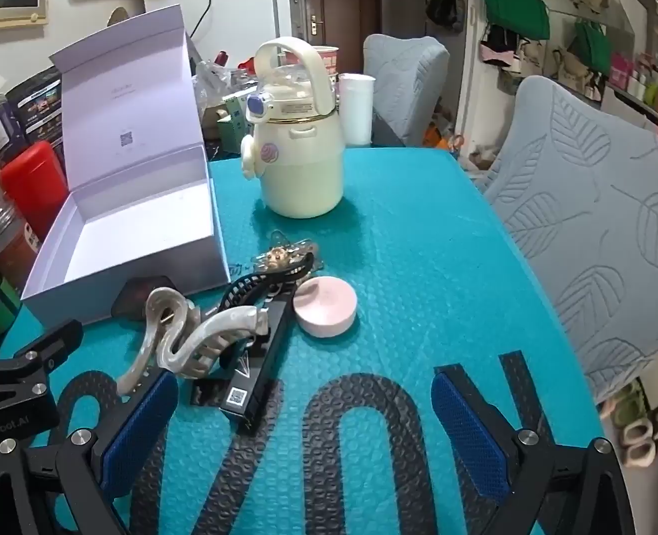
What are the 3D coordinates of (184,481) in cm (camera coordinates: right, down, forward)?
(-9.3, 14.1, 15.1)

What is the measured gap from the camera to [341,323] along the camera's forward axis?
8.79 inches

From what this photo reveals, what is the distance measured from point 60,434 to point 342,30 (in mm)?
4141

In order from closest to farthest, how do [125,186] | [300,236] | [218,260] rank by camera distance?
1. [218,260]
2. [300,236]
3. [125,186]

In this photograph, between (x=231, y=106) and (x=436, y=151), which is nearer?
(x=231, y=106)

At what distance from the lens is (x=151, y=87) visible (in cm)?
33.8

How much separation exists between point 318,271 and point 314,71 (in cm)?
18.2

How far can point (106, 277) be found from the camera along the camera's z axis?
0.216 m

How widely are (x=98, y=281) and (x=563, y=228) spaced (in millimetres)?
518

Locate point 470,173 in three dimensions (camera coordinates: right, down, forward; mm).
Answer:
(925, -610, 1795)

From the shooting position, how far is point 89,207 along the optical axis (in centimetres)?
35.0

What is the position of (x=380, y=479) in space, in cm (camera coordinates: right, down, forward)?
(3.5, 13.3, 16.0)

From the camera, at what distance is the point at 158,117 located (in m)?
0.349

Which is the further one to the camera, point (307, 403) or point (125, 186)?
point (125, 186)

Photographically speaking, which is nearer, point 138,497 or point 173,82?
point 138,497

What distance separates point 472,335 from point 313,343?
0.133 meters

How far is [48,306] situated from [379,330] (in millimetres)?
311

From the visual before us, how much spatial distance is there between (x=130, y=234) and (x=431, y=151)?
1.503ft

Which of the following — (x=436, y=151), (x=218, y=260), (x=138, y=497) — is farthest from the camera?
(x=436, y=151)

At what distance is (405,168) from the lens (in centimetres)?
41.8

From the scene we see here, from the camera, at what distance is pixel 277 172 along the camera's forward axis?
11.52 inches

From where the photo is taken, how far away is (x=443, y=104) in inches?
77.95

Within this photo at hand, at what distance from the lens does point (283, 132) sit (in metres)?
0.263
